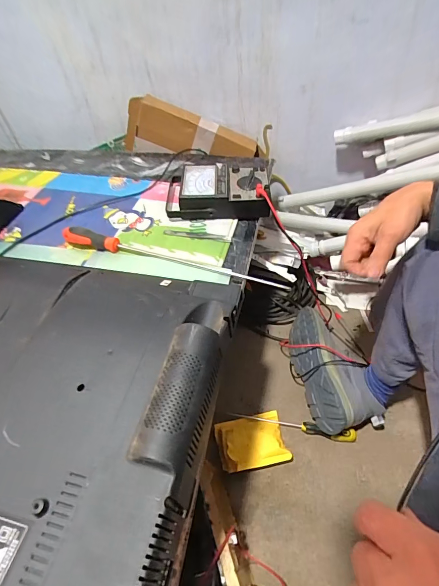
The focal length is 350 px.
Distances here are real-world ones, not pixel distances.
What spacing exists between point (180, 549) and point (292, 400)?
41.5 centimetres

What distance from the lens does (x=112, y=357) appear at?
14.87 inches

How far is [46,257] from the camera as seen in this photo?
0.584 meters

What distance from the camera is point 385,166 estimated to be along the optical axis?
72.9 cm

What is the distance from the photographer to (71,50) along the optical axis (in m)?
0.726

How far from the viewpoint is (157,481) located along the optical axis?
29.6cm

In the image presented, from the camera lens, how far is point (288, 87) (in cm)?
71.8

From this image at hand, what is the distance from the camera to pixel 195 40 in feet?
2.223

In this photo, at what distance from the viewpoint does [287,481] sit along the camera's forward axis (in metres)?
0.625

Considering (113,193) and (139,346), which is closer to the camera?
(139,346)

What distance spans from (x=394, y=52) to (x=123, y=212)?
61.3cm

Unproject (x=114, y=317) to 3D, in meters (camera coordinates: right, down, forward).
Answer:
(-0.124, 0.029, 0.413)

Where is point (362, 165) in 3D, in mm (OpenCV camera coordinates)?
(335, -299, 817)

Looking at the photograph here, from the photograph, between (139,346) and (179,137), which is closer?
(139,346)

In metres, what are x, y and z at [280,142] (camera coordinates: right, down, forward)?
(0.146, -0.362, 0.839)

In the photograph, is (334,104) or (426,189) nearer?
(426,189)

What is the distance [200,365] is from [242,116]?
2.195 ft

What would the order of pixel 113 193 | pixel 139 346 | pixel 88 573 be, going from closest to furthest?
pixel 88 573, pixel 139 346, pixel 113 193

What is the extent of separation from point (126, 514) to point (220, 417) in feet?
1.369

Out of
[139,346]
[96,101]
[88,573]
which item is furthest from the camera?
[96,101]

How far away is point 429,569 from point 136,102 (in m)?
0.867

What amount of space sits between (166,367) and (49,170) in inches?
25.03

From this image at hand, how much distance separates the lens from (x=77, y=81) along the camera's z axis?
2.518ft
